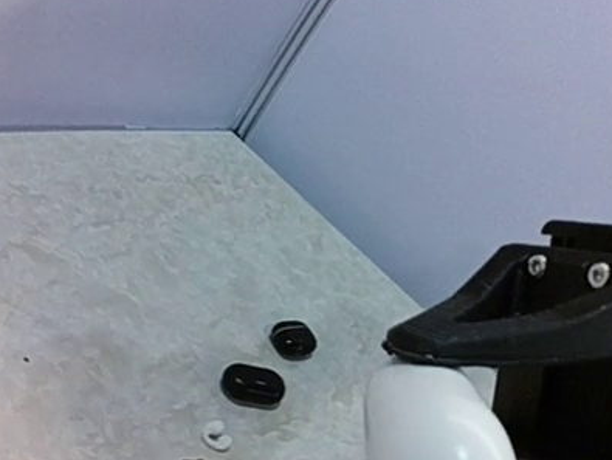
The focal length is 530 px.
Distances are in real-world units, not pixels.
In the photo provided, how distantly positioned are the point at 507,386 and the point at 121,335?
15.75 inches

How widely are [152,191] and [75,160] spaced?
0.115m

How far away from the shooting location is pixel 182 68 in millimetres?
820

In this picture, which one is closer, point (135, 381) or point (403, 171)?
point (135, 381)

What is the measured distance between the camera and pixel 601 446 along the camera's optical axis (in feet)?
0.429

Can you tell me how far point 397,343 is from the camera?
10.4 cm

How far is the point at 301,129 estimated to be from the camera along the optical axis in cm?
102.2

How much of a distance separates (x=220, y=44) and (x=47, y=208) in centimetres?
44.0

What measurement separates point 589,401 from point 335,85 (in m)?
0.897

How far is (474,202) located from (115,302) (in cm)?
61.2

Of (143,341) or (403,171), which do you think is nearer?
(143,341)

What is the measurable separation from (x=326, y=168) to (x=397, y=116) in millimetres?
173

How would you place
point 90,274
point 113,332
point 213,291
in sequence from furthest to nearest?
point 213,291 > point 90,274 > point 113,332

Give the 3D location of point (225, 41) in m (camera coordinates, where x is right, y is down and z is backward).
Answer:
(-0.140, -0.318, -0.848)

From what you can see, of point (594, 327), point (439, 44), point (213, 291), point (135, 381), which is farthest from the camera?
point (439, 44)

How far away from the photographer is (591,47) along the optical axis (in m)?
0.727

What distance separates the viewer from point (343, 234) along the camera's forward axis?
1.004m

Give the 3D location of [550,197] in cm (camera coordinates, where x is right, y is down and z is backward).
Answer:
(40.0, -5.3, -79.8)

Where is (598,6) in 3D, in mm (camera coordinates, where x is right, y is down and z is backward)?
(468, -363, -708)

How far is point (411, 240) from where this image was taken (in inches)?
36.85

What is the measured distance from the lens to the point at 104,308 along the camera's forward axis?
490 millimetres

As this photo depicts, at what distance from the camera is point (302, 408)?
0.534m

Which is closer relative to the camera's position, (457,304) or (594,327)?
(594,327)
